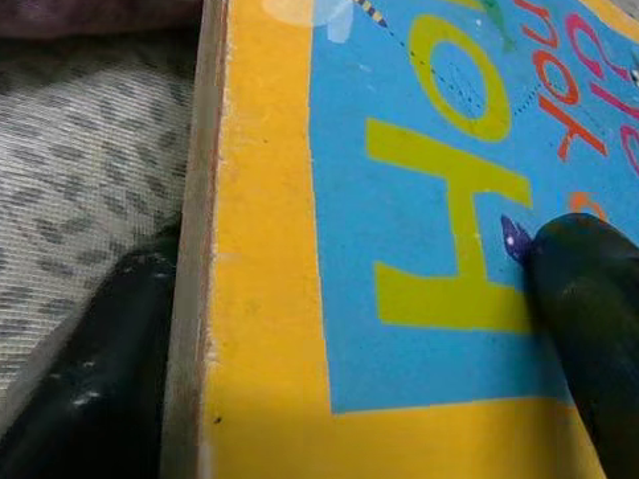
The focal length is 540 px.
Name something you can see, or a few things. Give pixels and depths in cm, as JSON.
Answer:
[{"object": "book", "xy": [451, 160], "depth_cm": 9.9}]

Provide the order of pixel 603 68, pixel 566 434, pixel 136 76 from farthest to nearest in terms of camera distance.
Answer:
pixel 603 68 → pixel 136 76 → pixel 566 434

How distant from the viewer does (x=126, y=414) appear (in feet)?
0.212

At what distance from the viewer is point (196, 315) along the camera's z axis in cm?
6.4

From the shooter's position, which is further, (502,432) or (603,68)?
(603,68)

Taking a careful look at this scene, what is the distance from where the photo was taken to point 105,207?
0.360ft

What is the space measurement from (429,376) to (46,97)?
0.092 meters

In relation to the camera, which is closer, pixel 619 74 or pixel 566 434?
pixel 566 434

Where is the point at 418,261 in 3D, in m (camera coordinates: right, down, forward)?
(0.016, 0.003, 0.085)

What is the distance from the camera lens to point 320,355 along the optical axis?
0.228 feet

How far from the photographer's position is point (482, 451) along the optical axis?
8.0 centimetres

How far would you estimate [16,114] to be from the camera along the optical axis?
107 mm

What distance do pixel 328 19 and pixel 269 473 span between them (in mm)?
73

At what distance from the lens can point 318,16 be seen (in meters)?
0.093

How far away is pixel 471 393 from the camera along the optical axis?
0.082m

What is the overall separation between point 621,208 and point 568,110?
0.028 metres

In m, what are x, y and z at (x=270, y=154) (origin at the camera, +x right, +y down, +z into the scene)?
(-0.007, -0.012, 0.076)

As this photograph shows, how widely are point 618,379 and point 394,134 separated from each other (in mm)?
50
